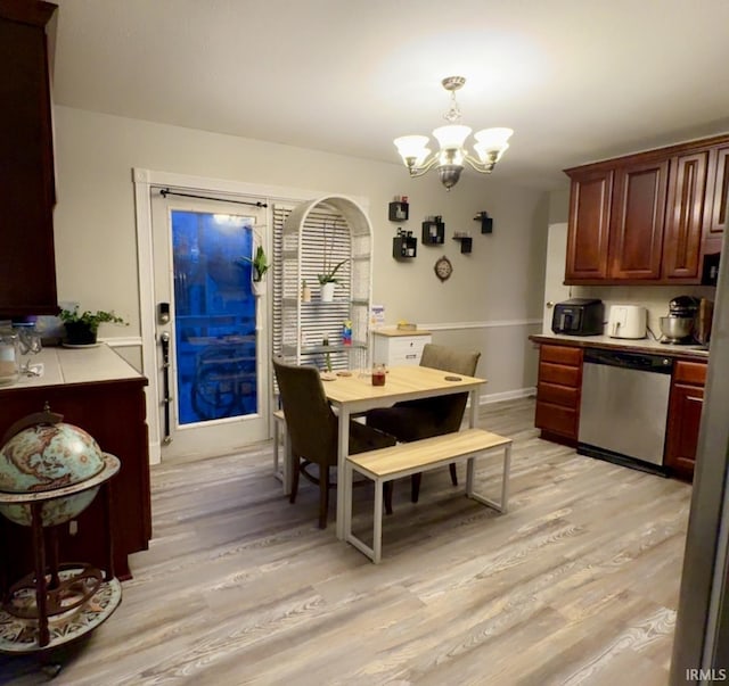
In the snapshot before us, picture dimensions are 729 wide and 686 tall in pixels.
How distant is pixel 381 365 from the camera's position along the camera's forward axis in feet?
9.82

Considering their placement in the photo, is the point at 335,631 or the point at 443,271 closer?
the point at 335,631

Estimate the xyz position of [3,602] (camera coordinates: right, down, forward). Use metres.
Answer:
(-1.35, 0.97, 1.78)

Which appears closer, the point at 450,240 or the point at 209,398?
the point at 209,398

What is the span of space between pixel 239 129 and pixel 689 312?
375cm

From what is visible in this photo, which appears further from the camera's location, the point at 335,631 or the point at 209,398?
the point at 209,398

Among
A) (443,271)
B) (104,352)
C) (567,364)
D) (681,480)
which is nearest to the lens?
(104,352)

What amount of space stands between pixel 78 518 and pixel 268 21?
93.1 inches

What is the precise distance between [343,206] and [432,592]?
3.19 meters

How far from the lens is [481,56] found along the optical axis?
2.43m

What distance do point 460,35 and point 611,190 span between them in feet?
8.17

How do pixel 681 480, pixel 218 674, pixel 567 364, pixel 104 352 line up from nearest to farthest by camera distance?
pixel 218 674
pixel 104 352
pixel 681 480
pixel 567 364

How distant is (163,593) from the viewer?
214 cm

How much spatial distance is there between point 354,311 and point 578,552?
2.71 metres

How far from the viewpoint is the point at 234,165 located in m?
3.83

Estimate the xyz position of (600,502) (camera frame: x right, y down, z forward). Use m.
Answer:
(1.56, 1.05, 3.14)

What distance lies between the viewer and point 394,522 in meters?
2.83

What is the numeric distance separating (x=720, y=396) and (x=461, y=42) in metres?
2.33

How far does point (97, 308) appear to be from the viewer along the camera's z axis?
342cm

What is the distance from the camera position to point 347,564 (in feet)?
7.82

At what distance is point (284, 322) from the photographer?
417cm

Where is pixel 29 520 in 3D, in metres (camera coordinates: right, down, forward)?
(-1.17, 0.62, 1.65)

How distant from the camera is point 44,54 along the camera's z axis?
5.74 ft
